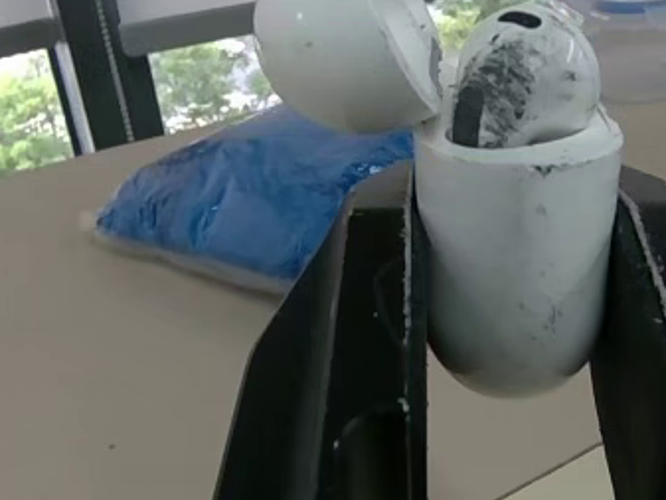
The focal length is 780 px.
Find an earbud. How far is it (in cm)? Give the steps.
Location: (526, 91)
Opposite edges: (524, 4), (524, 145)
Size in pixels = 145 - 4 = 141 px
Real size ≈ 1.3 cm
Distance = focal length × real size / size in pixels = 780 × 1.3 / 141 = 7.2 cm
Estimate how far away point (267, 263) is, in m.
0.310
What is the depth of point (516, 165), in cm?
6.7
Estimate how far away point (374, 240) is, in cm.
7.3
